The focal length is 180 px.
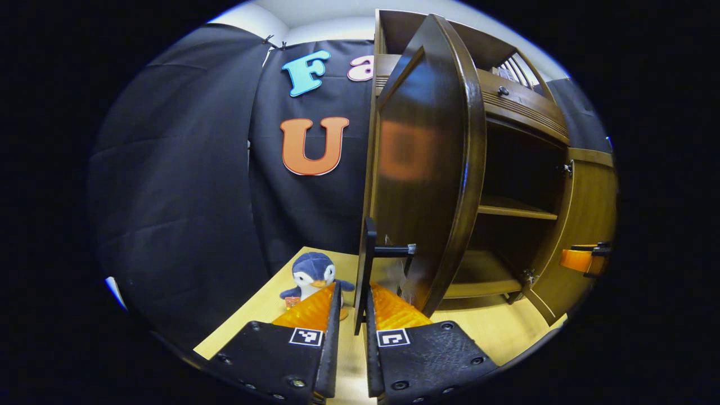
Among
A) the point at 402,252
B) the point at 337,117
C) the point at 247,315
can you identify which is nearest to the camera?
the point at 402,252

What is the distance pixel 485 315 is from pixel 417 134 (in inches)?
23.91

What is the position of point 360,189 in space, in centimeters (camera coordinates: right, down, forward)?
(0.5, -6.8, 71.3)

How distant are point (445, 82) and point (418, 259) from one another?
14.3 centimetres

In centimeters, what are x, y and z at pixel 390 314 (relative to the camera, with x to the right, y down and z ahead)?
(1.8, 7.2, 8.5)

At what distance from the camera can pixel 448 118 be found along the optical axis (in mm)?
86

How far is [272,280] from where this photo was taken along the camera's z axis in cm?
50.8

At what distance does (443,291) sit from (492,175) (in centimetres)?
60.0

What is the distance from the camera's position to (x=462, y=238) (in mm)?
88

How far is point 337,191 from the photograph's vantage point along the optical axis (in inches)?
28.46

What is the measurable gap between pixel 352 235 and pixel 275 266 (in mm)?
485

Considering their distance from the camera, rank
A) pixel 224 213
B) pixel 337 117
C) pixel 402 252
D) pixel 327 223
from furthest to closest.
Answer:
pixel 327 223
pixel 337 117
pixel 224 213
pixel 402 252

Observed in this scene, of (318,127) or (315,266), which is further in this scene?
(318,127)

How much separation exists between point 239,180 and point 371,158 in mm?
568

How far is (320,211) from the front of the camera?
0.76 metres

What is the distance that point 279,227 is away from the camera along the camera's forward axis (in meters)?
0.80

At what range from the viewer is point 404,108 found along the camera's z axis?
161 mm

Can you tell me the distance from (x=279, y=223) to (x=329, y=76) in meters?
0.81

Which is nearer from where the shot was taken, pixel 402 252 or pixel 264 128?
pixel 402 252

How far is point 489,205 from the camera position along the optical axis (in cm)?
31.0

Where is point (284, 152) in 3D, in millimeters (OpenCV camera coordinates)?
(-309, -247, 677)

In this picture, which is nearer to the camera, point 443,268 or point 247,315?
point 443,268

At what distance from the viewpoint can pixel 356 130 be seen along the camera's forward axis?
653 mm
